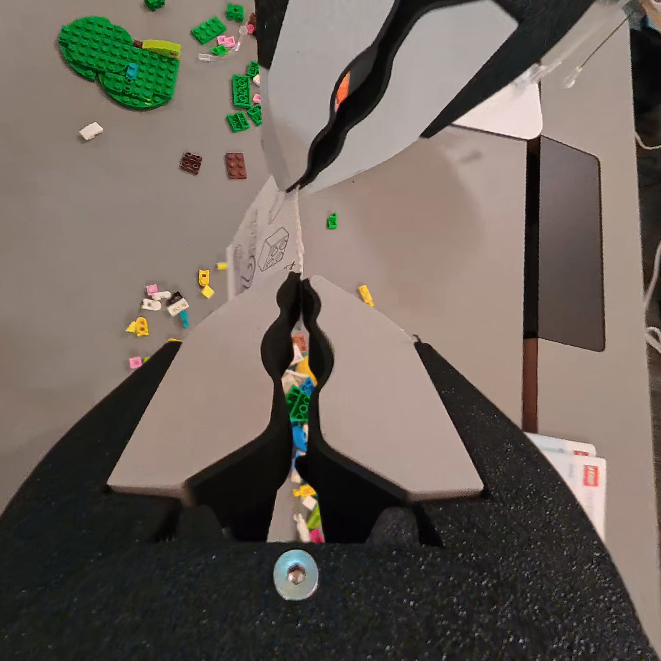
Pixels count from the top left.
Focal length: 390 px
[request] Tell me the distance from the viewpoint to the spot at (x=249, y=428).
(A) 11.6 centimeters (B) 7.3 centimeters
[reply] B
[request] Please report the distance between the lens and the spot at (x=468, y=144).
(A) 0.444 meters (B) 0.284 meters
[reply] A
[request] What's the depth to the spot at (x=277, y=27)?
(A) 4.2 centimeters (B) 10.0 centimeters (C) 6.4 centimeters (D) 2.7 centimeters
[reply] B
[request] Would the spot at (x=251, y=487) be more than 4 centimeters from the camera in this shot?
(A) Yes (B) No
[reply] A
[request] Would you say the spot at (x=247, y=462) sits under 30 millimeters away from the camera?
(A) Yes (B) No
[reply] B
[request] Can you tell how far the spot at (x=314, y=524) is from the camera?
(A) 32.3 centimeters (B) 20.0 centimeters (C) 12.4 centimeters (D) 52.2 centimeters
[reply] A
